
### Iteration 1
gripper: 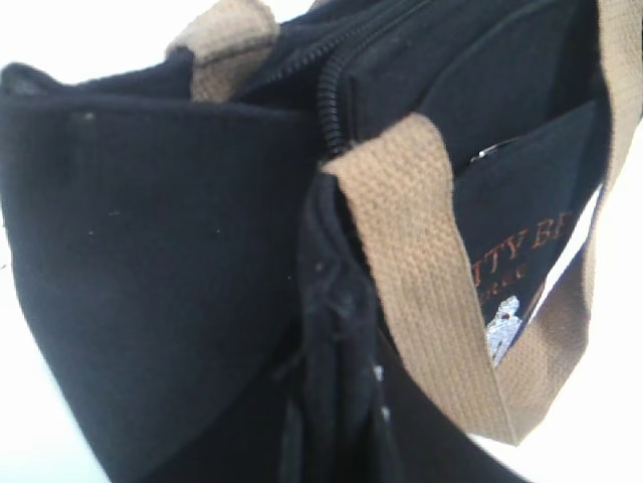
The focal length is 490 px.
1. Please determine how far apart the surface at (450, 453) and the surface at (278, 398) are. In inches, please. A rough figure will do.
As the crow flies, the surface at (450, 453) to the surface at (278, 398) is 1 inch.

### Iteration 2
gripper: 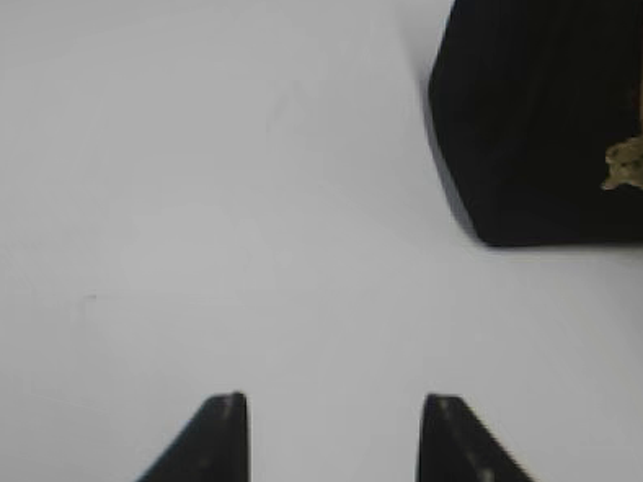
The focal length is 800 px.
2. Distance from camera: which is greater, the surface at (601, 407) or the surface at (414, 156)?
Of the surface at (601, 407) and the surface at (414, 156), the more remote from the camera is the surface at (414, 156).
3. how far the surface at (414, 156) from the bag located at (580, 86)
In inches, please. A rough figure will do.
The direct distance between the surface at (414, 156) and the bag located at (580, 86) works out to 4 inches.
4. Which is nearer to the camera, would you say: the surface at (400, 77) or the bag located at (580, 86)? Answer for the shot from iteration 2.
Of the surface at (400, 77) and the bag located at (580, 86), nearest the camera position is the bag located at (580, 86).
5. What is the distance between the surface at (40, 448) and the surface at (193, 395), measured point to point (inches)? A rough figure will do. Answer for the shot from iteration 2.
Taking depth into account, the surface at (40, 448) and the surface at (193, 395) are 2 inches apart.
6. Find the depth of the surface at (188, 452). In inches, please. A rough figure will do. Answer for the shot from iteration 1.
The surface at (188, 452) has a depth from the camera of 3 inches.
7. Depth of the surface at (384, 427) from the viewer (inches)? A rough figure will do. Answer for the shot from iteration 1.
The estimated depth of the surface at (384, 427) from the camera is 3 inches.
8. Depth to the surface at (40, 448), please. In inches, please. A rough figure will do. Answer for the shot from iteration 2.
In camera coordinates, the surface at (40, 448) has a depth of 11 inches.
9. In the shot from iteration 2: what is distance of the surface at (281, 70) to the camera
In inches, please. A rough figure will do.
The surface at (281, 70) lies at roughly 17 inches from the camera.
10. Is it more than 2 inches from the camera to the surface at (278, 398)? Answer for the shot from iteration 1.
Yes.
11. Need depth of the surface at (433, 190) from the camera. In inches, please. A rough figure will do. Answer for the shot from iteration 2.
As far as I can tell, the surface at (433, 190) is 15 inches from the camera.
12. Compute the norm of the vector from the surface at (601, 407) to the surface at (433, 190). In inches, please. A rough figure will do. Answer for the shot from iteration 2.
The straight-line distance between the surface at (601, 407) and the surface at (433, 190) is 5 inches.
